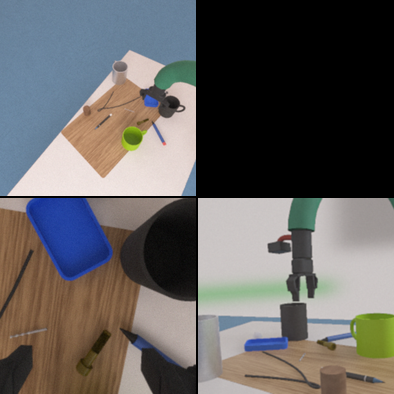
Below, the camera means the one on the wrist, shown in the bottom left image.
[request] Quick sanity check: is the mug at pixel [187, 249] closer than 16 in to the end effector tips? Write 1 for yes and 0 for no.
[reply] 1
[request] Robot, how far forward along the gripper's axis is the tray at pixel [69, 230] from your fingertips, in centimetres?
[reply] 11.4 cm
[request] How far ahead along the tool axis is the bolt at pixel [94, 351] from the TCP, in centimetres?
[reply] 10.2 cm
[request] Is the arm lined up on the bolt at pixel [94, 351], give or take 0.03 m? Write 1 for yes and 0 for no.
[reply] 0
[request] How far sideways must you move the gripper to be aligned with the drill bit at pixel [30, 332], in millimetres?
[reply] 74 mm to the left
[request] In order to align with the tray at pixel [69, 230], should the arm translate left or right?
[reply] Left
